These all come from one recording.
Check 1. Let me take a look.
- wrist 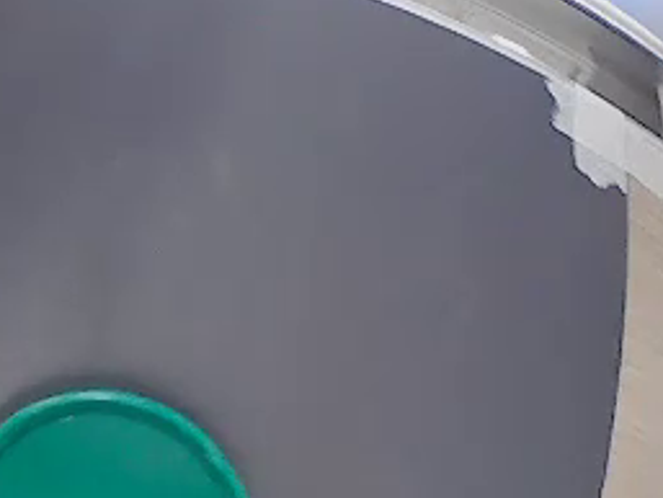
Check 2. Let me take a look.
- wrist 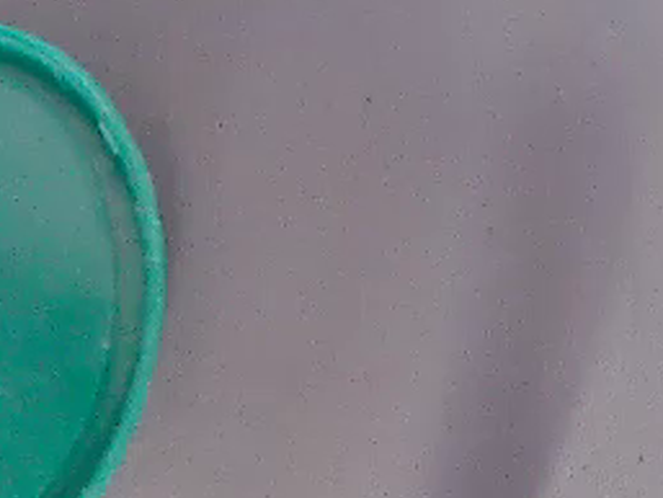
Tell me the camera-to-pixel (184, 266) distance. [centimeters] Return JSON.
{"value_cm": 9.0}
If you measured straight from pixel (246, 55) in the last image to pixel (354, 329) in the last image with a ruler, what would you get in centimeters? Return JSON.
{"value_cm": 4.2}
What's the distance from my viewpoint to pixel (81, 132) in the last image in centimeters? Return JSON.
{"value_cm": 9.0}
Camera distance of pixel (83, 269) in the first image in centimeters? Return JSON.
{"value_cm": 20.6}
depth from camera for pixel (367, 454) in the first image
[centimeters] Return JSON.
{"value_cm": 21.0}
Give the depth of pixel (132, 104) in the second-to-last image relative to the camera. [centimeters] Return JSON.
{"value_cm": 22.9}
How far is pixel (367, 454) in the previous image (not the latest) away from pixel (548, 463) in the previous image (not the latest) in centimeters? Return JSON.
{"value_cm": 6.6}
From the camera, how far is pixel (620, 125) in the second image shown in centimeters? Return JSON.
{"value_cm": 11.1}
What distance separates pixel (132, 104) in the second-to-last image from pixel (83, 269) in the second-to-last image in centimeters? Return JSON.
{"value_cm": 6.0}
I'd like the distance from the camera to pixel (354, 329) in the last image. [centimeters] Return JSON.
{"value_cm": 9.2}
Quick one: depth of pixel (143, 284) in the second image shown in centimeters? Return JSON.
{"value_cm": 8.6}
